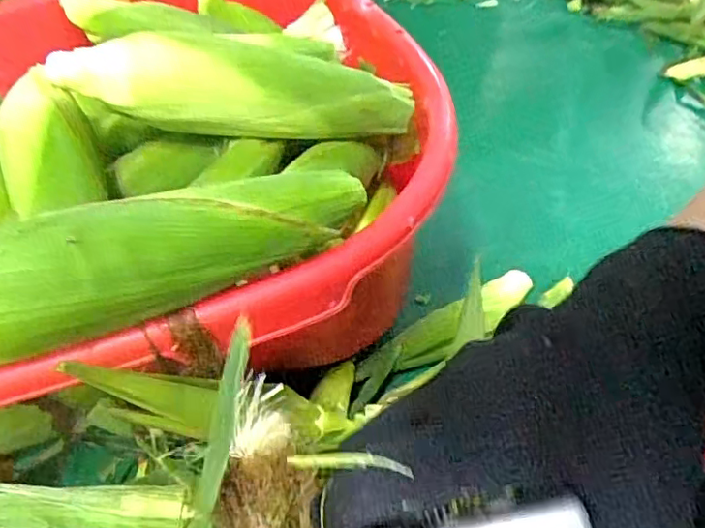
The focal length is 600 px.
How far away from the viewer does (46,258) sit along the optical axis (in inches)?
11.13

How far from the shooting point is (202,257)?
11.96 inches

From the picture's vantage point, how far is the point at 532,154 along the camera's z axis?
791 millimetres

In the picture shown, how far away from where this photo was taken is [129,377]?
12.54 inches

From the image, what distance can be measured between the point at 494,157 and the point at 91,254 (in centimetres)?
58.6

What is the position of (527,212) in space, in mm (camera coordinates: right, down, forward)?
(222, -66, 763)

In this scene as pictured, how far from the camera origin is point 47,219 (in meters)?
0.295

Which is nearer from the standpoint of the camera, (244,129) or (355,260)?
(355,260)

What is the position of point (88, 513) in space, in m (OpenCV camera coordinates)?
(-0.149, 0.141, 0.337)

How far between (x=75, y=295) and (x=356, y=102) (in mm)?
237

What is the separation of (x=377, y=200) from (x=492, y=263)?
1.006ft

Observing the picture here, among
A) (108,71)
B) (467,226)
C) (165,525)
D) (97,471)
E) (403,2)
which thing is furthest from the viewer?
(403,2)

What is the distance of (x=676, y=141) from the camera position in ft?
2.637

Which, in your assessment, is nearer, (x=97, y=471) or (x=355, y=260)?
(x=355, y=260)

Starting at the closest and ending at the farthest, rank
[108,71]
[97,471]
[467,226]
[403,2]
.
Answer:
[108,71]
[97,471]
[467,226]
[403,2]

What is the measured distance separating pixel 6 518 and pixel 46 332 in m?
0.128

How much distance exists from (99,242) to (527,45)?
33.94 inches

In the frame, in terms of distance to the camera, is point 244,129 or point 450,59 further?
point 450,59

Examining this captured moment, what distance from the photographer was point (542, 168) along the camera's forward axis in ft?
2.578

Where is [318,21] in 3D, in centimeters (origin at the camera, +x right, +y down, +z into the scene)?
(-2.7, -18.7, 46.2)

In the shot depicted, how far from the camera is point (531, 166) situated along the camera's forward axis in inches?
30.78

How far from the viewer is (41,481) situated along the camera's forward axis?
46.8cm

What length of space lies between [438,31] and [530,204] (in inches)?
14.90
